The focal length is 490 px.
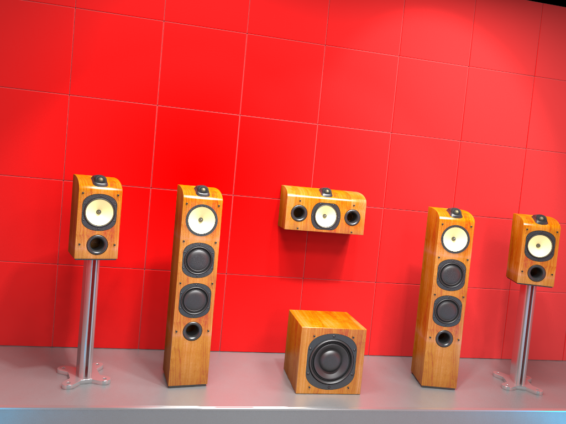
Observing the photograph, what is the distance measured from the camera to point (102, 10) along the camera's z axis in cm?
286

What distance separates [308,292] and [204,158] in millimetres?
1090

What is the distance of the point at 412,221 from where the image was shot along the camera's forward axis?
3296 millimetres

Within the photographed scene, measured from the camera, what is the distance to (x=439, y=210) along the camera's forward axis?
286 centimetres

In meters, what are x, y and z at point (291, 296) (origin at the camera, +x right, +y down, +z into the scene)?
(0.05, 0.55, 3.18)

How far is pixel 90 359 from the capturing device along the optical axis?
2.49 m

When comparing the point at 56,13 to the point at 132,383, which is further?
the point at 56,13

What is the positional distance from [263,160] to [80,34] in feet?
4.24

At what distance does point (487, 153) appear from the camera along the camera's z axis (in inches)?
132

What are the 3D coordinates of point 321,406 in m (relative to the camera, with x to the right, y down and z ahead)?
(0.20, 0.98, 2.46)

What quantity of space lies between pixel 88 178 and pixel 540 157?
296 centimetres

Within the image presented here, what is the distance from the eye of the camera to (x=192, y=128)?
2.99m

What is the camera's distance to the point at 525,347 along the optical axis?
2.95 m

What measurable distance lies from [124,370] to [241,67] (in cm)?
189

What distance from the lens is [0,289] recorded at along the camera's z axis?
2.86 metres

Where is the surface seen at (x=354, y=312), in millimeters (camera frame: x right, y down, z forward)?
(473, 668, 3264)

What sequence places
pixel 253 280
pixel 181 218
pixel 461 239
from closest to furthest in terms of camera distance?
pixel 181 218
pixel 461 239
pixel 253 280

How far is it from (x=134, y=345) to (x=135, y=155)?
1169 millimetres

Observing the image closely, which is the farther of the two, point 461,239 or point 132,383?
point 461,239

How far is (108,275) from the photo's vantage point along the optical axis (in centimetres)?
296

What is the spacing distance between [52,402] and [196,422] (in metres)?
0.66

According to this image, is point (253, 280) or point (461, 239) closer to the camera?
point (461, 239)

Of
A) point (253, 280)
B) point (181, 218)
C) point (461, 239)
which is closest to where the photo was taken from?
point (181, 218)
